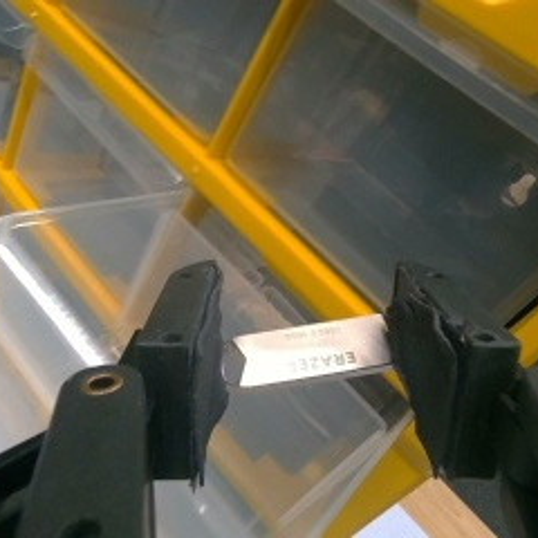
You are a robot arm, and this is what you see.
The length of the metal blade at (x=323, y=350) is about three centimetres.
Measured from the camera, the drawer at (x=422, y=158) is fifteen centimetres away.
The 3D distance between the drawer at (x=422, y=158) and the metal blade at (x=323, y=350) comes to eight centimetres.
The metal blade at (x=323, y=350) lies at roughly nine centimetres from the camera.
